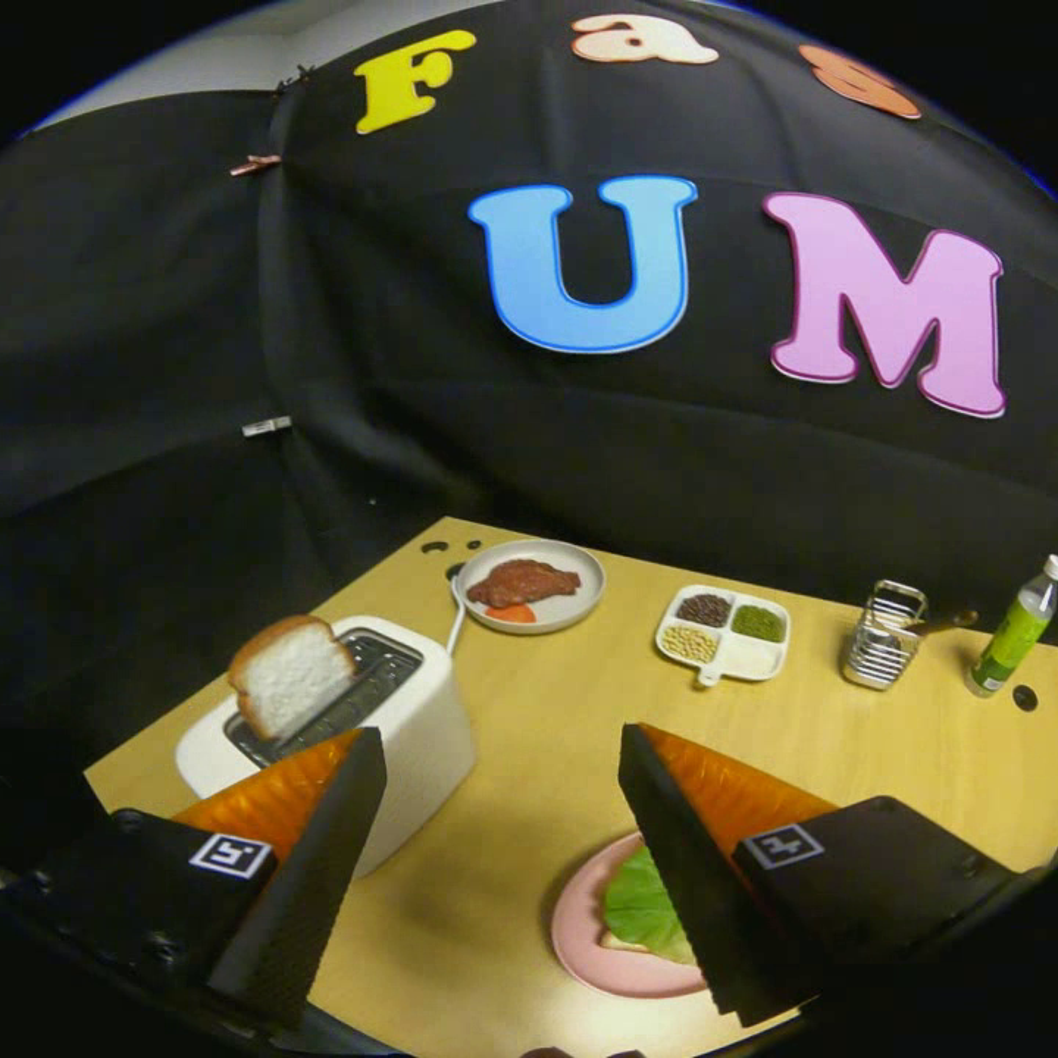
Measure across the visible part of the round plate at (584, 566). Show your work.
True size ≈ 21.1 cm
Edges: (454, 595), (604, 579)
Size in pixels = sqrt((604 - 454)^2 + (595 - 579)^2) = 151 px
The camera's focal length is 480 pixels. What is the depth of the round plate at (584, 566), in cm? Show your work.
Distance from the camera = focal length * true size / size in pixels = 480 * 21.1 / 151 = 67.1 cm
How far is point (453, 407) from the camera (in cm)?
79.0
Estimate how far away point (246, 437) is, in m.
0.830
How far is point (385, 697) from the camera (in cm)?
29.2
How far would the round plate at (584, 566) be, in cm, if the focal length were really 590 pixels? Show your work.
Distance from the camera = focal length * true size / size in pixels = 590 * 21.1 / 151 = 82.4 cm
